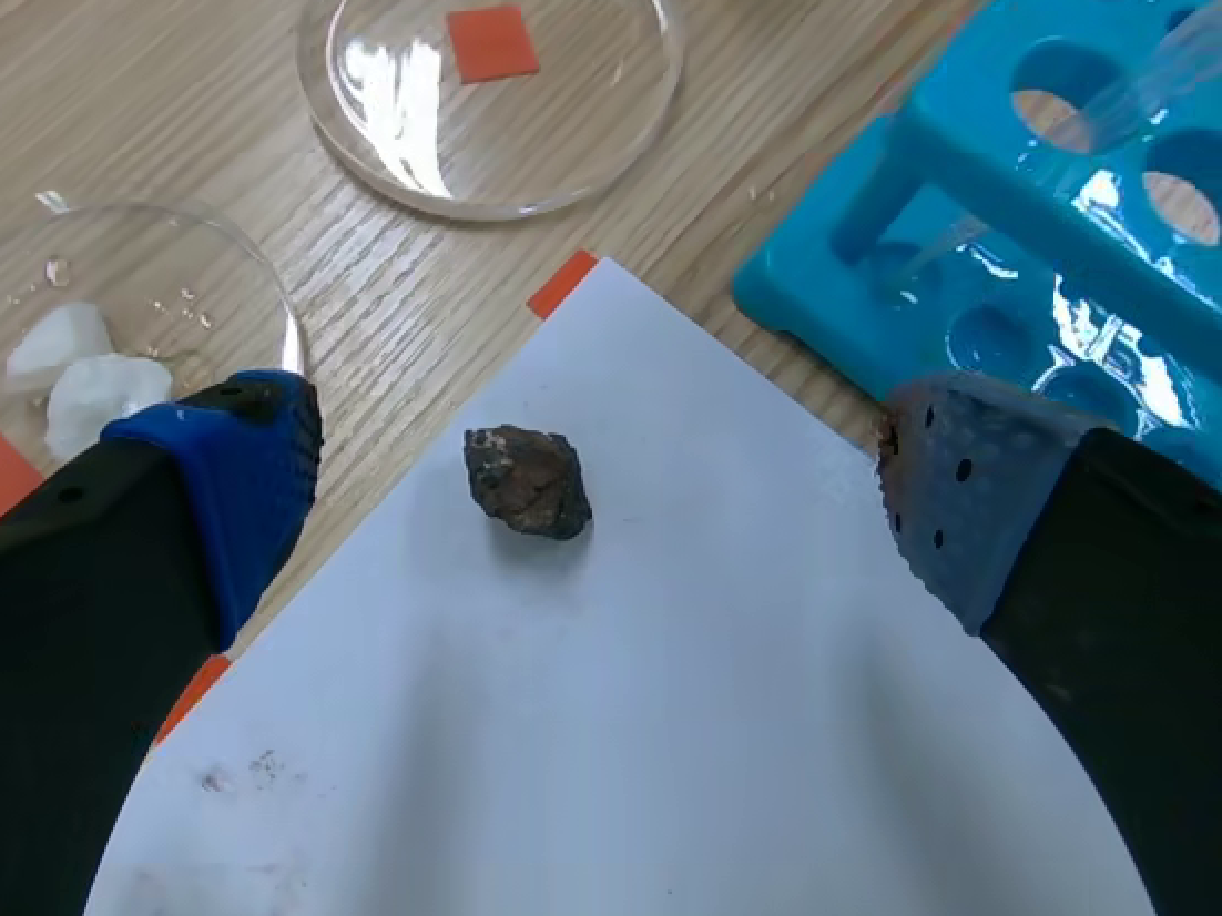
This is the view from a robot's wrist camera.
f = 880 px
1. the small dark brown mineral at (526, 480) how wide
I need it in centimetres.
2.1 centimetres
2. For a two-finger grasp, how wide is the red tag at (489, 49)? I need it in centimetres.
2.0 centimetres
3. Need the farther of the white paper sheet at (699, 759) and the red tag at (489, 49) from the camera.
the red tag
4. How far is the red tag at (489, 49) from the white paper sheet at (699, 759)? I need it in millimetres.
168 millimetres
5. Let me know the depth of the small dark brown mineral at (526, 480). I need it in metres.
0.161 metres
